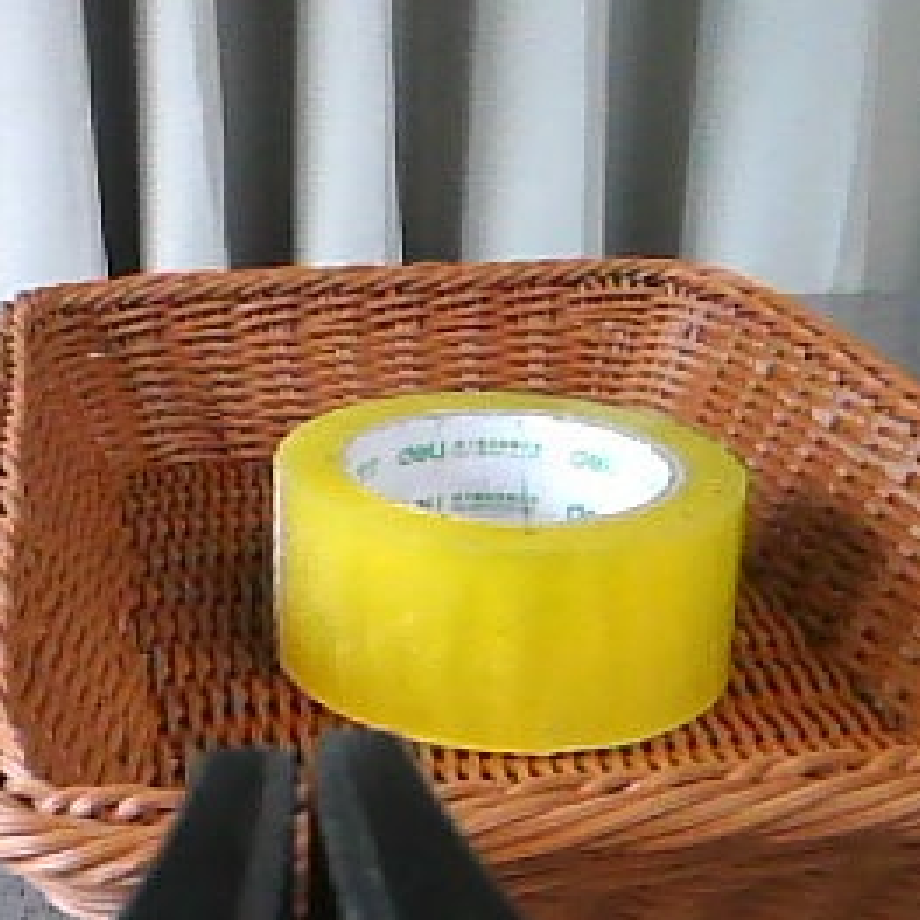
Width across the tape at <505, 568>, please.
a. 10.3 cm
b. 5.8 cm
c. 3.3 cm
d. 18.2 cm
a
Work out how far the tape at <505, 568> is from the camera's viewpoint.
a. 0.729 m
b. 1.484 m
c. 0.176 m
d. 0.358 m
d
